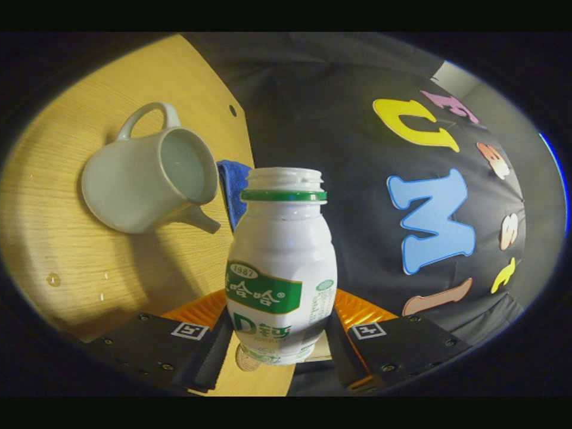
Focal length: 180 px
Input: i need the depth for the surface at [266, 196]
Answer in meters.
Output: ~0.078m
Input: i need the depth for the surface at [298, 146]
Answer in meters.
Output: ~0.519m
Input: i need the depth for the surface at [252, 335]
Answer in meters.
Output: ~0.083m
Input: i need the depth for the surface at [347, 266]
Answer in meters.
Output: ~0.483m
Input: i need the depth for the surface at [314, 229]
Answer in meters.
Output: ~0.084m
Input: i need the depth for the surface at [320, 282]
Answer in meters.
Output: ~0.082m
